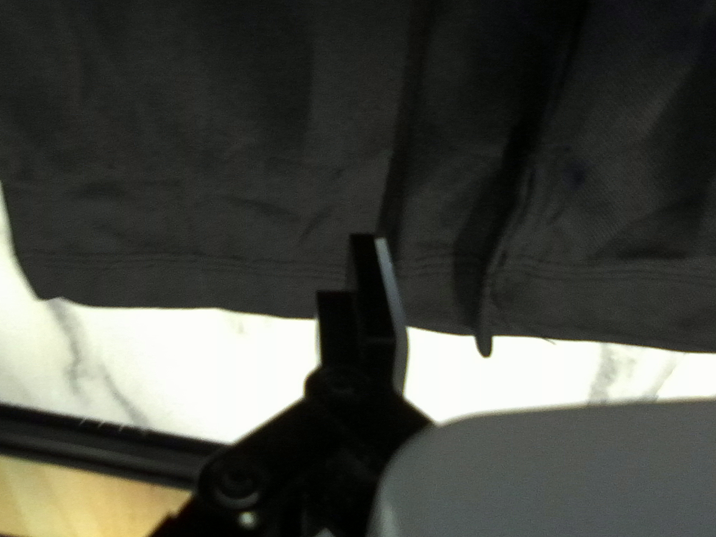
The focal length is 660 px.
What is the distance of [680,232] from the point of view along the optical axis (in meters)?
0.182

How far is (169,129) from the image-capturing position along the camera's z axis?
0.172m

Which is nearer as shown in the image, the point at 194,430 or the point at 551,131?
the point at 551,131

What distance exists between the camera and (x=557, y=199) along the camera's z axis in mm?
177

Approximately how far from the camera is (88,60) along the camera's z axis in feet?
0.524

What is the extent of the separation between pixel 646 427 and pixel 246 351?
0.572 ft

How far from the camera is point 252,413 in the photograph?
26.0 cm

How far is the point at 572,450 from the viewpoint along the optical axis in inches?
2.94

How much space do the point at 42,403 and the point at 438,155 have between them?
0.203m

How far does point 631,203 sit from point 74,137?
14.9 centimetres

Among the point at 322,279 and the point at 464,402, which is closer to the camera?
the point at 322,279

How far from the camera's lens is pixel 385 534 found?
0.228ft

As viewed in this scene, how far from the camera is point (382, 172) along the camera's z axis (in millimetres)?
177

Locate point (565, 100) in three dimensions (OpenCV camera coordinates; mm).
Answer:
(48, -39, 159)

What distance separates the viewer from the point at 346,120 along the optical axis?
0.547 ft

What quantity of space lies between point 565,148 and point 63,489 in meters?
0.310

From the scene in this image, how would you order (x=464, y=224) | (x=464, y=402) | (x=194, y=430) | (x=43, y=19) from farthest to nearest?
1. (x=194, y=430)
2. (x=464, y=402)
3. (x=464, y=224)
4. (x=43, y=19)

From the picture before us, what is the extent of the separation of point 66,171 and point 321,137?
76mm

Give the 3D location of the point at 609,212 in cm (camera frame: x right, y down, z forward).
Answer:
(6.5, -1.5, 17.9)

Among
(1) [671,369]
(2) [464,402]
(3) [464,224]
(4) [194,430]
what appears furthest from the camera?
(4) [194,430]

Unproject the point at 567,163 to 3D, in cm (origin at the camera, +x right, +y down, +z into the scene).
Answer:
(5.2, -2.6, 17.0)

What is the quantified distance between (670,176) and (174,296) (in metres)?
0.148

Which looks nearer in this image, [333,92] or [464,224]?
[333,92]
